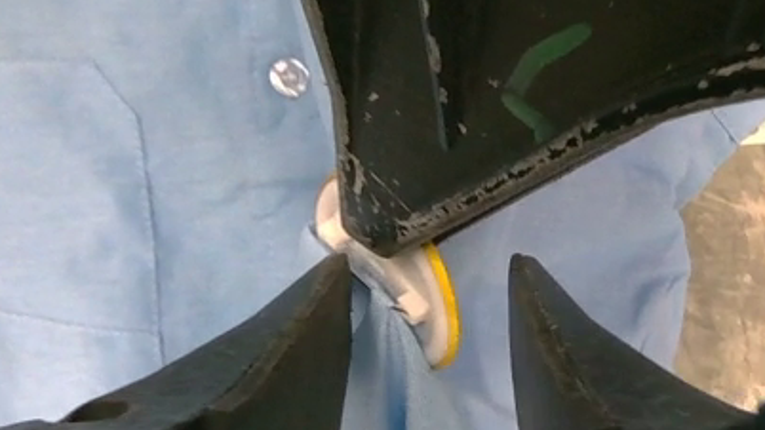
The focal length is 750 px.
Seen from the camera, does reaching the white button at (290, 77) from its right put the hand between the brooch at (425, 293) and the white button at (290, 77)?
yes
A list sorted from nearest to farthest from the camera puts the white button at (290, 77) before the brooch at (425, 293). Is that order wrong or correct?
wrong
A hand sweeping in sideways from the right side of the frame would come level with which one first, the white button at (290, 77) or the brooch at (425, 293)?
the brooch
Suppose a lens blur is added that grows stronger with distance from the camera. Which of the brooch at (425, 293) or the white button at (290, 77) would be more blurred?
the white button
